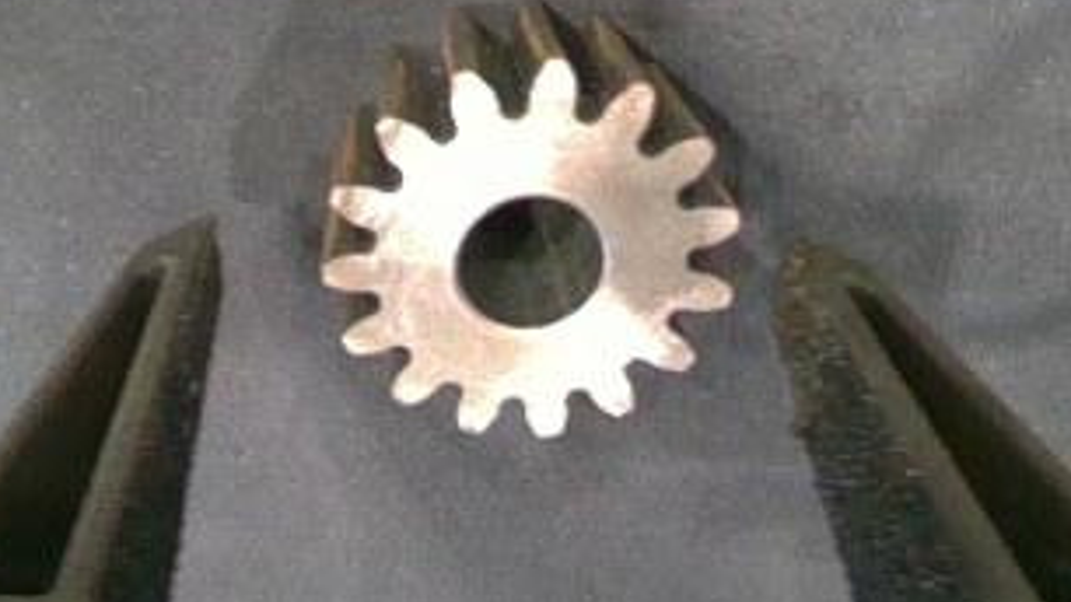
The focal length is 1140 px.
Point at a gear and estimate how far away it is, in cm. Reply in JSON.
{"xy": [537, 285], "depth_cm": 12.5}
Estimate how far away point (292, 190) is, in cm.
14.1
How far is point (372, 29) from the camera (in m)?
0.132
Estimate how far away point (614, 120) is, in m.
0.110
